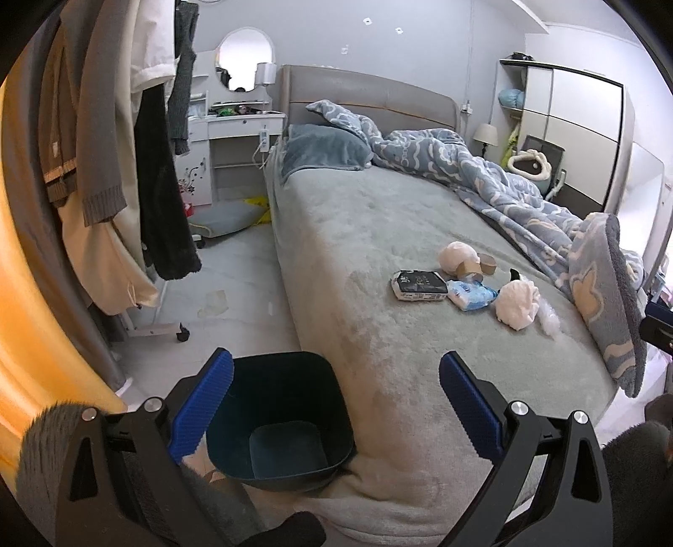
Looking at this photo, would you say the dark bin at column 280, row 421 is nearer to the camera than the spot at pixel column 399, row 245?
Nope

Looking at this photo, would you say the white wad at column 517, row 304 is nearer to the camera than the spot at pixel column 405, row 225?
Yep

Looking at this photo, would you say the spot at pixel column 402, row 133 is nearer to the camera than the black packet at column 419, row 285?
Nope

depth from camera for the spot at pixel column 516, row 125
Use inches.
About 79.1 inches

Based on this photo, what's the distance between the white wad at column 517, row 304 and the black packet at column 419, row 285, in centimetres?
About 14.9 centimetres

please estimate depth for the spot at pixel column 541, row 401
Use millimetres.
About 201 millimetres

